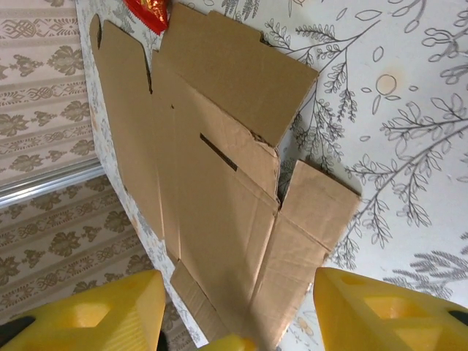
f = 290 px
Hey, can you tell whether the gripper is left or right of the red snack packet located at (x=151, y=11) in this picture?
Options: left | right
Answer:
right
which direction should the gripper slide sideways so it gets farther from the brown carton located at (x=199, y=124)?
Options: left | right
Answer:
right
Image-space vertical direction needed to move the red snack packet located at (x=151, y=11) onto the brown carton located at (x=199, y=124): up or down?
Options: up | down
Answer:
down
